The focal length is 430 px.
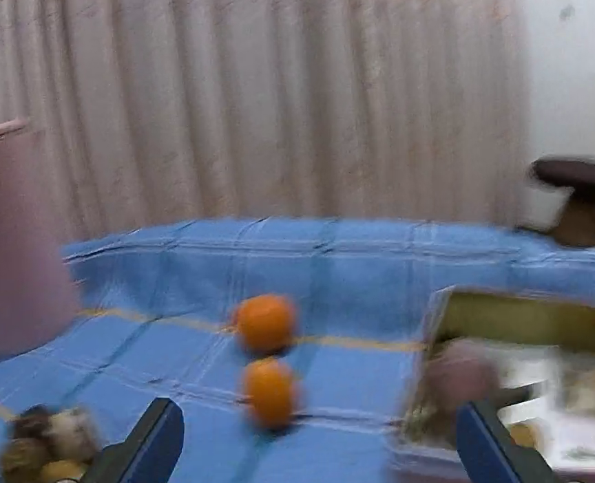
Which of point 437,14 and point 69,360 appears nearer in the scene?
point 69,360

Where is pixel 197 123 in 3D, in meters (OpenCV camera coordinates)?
(-0.269, -0.324, 1.097)

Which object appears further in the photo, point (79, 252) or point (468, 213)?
point (468, 213)

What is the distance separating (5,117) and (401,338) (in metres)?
0.92

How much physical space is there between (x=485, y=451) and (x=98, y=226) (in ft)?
3.38

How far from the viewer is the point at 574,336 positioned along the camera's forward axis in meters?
0.24

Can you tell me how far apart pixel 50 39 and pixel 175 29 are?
1.088ft

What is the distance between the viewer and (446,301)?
10.49 inches

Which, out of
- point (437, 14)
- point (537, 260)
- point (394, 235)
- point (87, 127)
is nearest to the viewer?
point (537, 260)

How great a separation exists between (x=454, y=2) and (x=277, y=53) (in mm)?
1047

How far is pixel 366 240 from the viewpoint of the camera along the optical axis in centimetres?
34.2

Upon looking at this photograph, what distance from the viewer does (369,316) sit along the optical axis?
31.1 cm

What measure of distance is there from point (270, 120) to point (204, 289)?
92.1 cm

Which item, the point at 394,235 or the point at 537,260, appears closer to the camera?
the point at 537,260

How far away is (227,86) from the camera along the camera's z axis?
116.0 cm

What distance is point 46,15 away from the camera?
29.75 inches

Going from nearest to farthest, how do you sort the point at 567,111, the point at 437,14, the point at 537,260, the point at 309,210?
the point at 537,260
the point at 309,210
the point at 437,14
the point at 567,111

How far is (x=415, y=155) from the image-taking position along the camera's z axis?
160.3cm

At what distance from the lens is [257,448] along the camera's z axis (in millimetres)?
215

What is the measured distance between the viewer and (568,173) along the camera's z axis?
156.4 centimetres

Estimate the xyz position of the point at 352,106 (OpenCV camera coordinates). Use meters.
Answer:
(0.173, -0.437, 1.304)

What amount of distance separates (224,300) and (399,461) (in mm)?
236

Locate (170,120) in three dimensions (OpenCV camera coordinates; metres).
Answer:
(-0.317, -0.307, 0.999)
